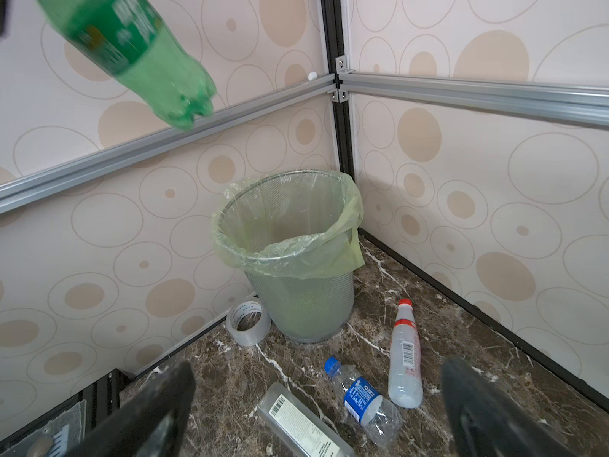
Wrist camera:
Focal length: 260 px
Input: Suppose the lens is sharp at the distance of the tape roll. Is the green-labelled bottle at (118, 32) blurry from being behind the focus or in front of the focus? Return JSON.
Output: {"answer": "in front of the focus"}
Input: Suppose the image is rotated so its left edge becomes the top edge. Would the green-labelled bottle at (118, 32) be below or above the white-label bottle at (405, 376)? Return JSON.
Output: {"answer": "above"}
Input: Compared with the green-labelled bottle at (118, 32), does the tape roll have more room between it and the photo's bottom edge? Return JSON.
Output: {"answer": "no"}
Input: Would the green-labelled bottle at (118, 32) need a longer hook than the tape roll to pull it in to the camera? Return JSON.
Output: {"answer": "no"}
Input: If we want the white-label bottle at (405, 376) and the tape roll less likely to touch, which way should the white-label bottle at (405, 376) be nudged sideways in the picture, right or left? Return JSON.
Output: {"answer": "right"}
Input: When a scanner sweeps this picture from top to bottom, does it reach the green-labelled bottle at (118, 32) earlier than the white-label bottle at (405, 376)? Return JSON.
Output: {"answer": "yes"}
